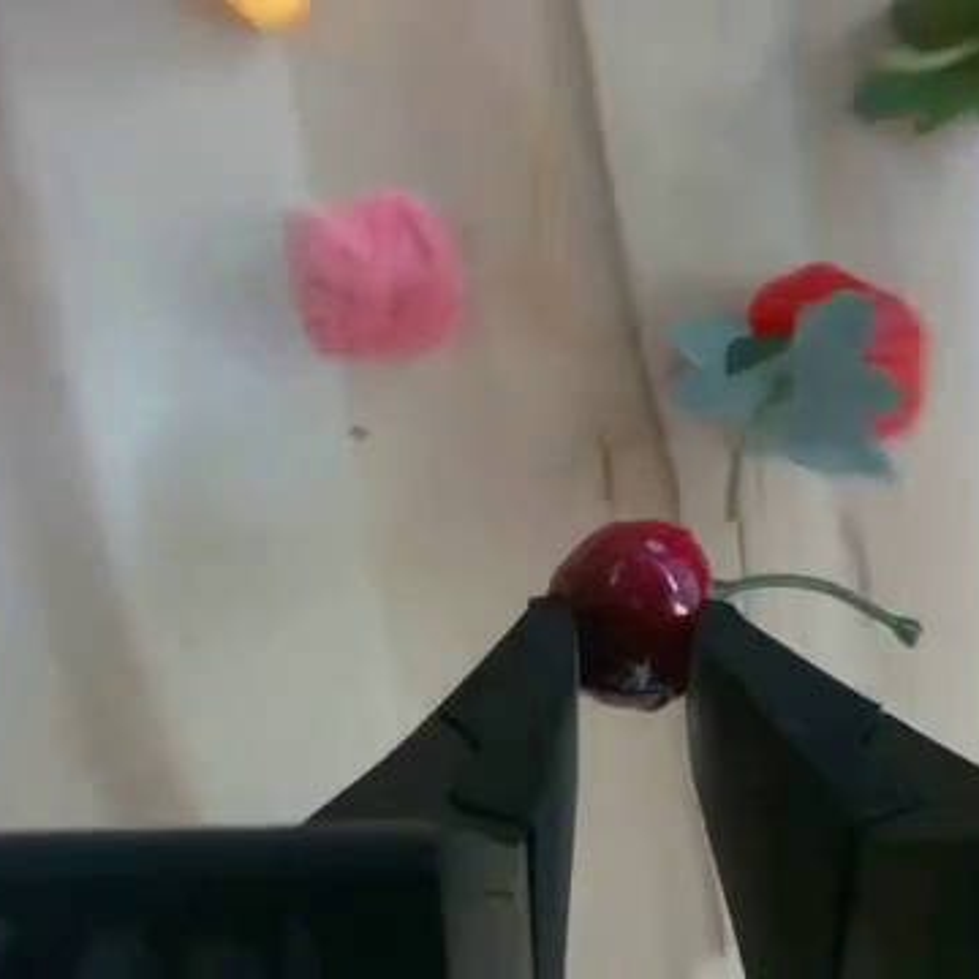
**To place a cup beside the pink berry on the side away from the small dark red cherry located at (629, 610), should it go right or left of the pink berry in the image?**
left

**From the middle of the image, which direction, left or right, should a sideways sweep go so that it reaches the border having never met the strawberry located at (830, 346)?**
left

**If I want to set a napkin beside the strawberry located at (830, 346) on the side facing the pink berry, which side of the strawberry located at (830, 346) is that in the image, right or left?**
left

